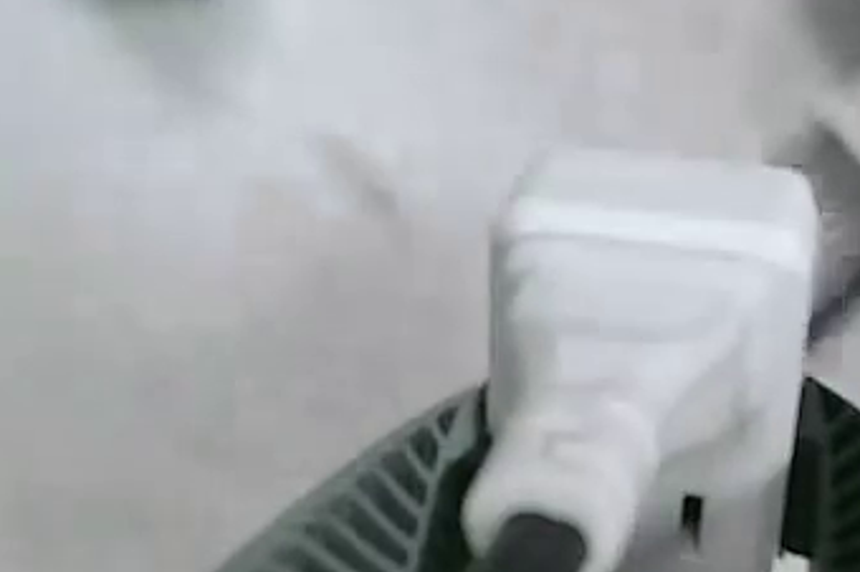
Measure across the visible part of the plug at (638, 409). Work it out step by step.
Real size ≈ 3.0 cm
Endpoints: (490, 392), (791, 427)
Apparent size = √((791 − 490)² + (427 − 392)²) = 303 px
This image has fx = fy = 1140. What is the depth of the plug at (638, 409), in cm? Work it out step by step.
Distance = focal length × real size ÷ apparent size = 1140 × 3.0 ÷ 303 = 11.3 cm
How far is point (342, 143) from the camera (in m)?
0.21
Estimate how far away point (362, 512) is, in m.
0.10
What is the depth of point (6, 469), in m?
0.23
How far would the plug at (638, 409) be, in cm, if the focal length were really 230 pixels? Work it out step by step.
Distance = focal length × real size ÷ apparent size = 230 × 3.0 ÷ 303 = 2.3 cm
